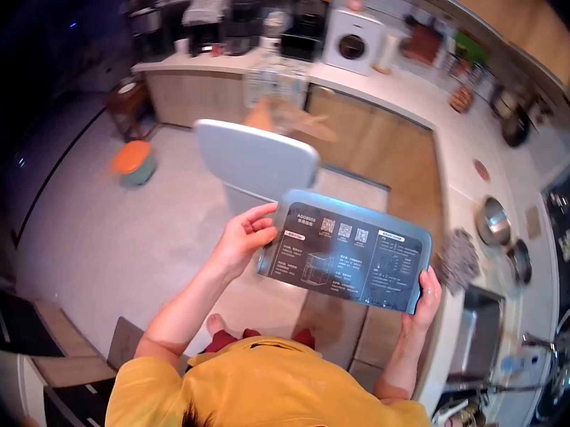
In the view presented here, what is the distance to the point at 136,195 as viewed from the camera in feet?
4.38

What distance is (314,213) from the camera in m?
0.33

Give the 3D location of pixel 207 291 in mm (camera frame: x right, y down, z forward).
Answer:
(-114, 115, 293)

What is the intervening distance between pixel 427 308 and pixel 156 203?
1587 mm

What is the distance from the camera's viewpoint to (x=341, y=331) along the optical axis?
1.21 m

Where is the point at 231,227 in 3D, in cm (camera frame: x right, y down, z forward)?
(-7.7, 2.1, 30.9)

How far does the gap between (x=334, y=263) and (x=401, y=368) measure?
0.817 ft

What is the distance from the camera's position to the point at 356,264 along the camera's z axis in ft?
1.02

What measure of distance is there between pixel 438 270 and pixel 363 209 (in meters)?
0.56

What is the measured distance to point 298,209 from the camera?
0.33 metres

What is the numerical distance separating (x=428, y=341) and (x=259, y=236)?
0.67 m

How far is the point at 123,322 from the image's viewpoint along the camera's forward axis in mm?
963

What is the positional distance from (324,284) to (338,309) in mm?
1150

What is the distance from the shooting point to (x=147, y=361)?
0.19m

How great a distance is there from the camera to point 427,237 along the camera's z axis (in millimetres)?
309

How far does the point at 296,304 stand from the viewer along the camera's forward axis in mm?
1272

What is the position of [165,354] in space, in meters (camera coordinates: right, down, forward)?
(-0.189, 0.223, 0.257)
